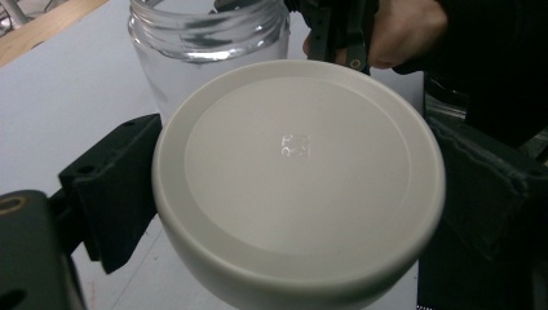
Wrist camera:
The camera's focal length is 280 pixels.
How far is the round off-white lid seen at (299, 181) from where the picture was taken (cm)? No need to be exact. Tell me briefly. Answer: The depth is 7 cm.
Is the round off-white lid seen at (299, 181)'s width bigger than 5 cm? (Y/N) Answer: Y
